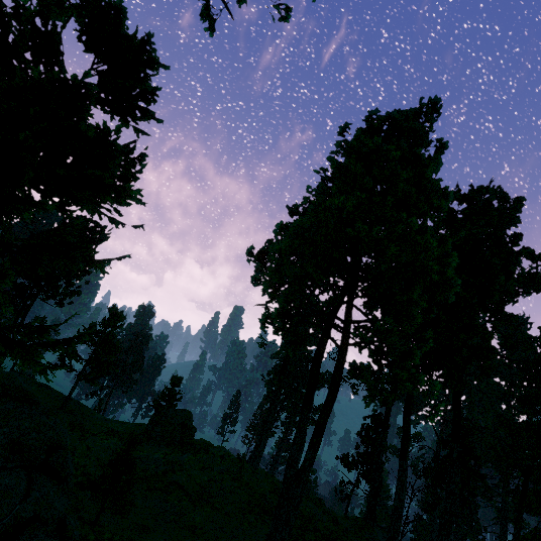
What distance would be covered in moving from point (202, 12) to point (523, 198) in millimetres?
40790

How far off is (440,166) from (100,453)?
34535mm

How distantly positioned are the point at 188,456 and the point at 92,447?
7.88m

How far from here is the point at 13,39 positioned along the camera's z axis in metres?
8.34

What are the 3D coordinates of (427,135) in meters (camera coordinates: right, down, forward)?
(11.21, -9.54, 22.81)

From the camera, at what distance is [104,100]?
10.6 meters

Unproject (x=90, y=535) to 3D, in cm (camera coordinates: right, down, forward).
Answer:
(-556, 823, 999)

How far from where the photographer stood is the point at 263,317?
2197cm

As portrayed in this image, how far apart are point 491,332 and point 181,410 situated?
30.0 m

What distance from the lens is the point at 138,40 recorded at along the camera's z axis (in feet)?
34.7

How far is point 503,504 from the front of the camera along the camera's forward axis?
63.6 m

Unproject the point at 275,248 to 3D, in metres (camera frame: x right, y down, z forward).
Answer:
(0.24, -0.95, 14.64)

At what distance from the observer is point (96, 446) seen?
27.2 m

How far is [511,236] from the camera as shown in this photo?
122 ft

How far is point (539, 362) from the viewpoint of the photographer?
43.6m

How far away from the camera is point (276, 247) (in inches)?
563

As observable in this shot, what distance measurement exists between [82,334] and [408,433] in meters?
20.9
